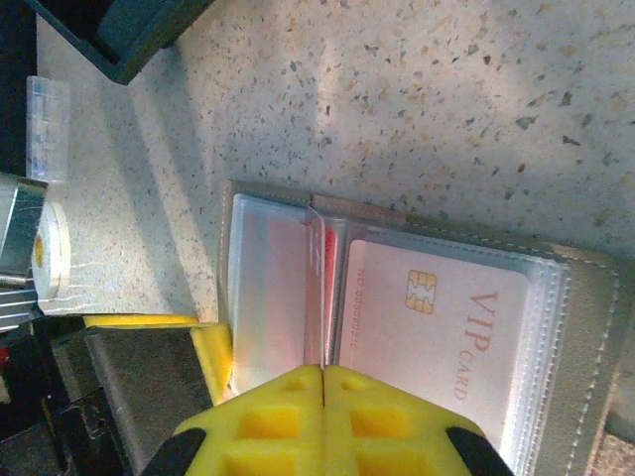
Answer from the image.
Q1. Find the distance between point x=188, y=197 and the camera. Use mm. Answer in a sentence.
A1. Relative to the camera, point x=188, y=197 sits at a depth of 227mm.

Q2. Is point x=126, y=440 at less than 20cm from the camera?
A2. yes

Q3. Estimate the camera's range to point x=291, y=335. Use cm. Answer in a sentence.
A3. The estimated depth of point x=291, y=335 from the camera is 14.8cm.

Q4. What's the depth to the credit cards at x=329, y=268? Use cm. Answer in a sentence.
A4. In this image, the depth of the credit cards at x=329, y=268 is roughly 13.4cm.

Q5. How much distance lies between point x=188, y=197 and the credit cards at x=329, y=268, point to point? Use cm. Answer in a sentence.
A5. In the real scene, point x=188, y=197 and the credit cards at x=329, y=268 are separated by 12.8cm, point to point.

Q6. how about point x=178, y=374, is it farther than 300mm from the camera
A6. no

